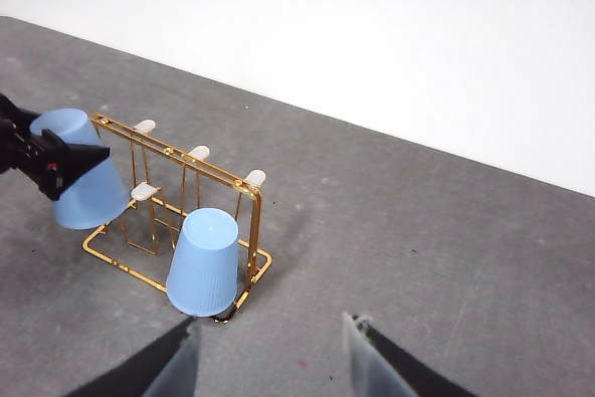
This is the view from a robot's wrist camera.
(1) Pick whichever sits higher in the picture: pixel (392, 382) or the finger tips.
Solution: the finger tips
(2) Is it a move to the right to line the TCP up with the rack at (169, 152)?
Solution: no
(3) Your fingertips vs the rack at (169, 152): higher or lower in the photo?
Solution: lower
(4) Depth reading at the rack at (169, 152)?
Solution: 49.0 cm
